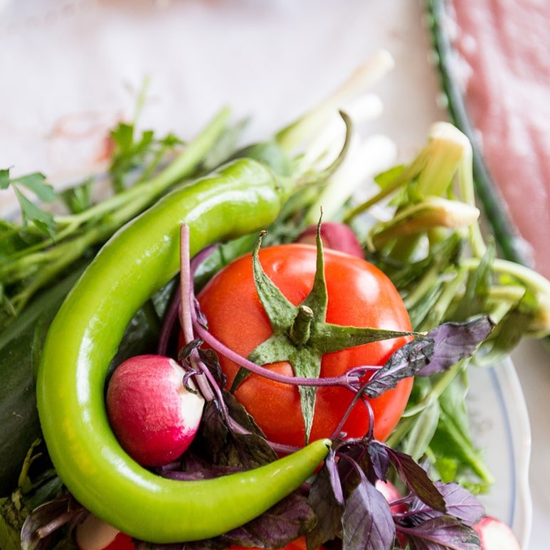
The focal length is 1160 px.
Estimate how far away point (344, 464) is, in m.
0.368
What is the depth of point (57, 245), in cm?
45.6
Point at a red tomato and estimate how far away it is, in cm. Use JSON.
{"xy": [344, 309], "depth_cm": 39.2}
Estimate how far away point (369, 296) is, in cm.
39.6
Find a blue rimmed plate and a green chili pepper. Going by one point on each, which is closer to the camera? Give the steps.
Blue rimmed plate: pixel (501, 442), depth ≈ 45.4 cm
Green chili pepper: pixel (96, 351), depth ≈ 38.1 cm
Comparison: 38.1 < 45.4
Closer: green chili pepper
